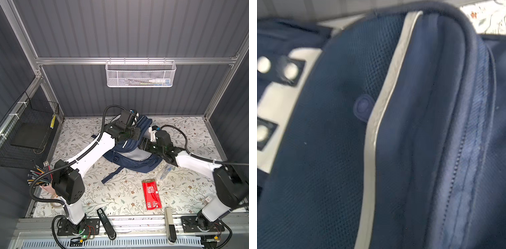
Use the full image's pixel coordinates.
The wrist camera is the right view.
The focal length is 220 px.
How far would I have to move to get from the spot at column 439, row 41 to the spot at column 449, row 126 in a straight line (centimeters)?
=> Just about 5.1 cm.
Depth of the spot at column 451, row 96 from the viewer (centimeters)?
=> Around 9.1 cm.
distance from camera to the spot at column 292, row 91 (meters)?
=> I'd say 0.277 m.
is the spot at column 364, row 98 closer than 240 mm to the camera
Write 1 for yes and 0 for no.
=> 1
